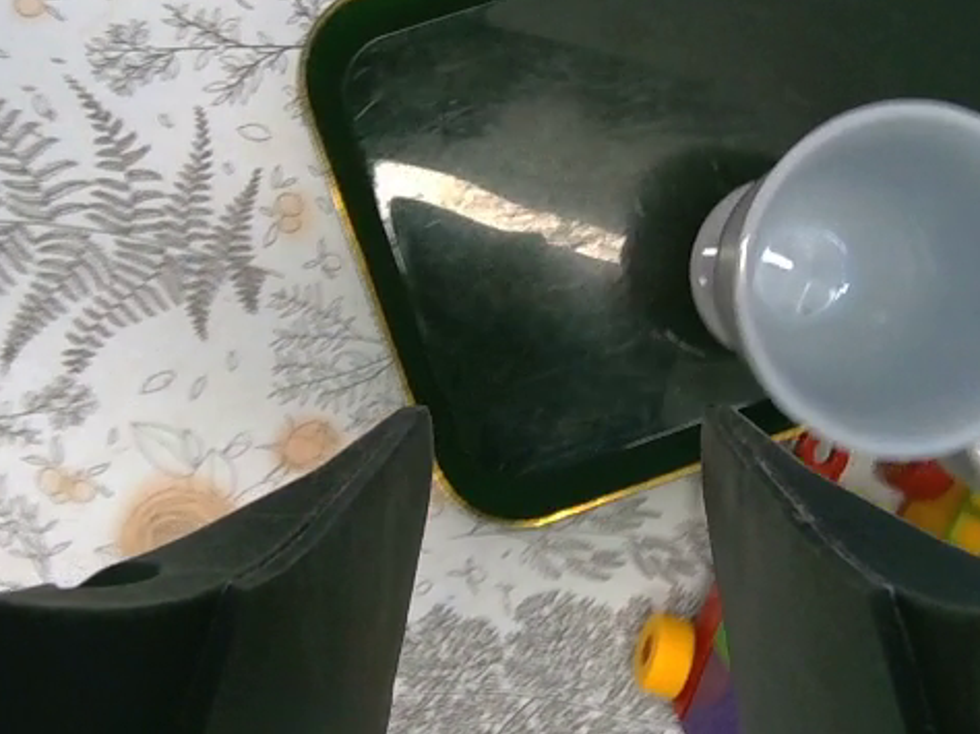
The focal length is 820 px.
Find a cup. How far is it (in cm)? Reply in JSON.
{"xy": [887, 278], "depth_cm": 22.8}
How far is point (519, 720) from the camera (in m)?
0.30
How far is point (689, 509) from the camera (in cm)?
29.7
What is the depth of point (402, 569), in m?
0.12
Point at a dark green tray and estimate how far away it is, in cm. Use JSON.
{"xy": [534, 447], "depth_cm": 28.7}
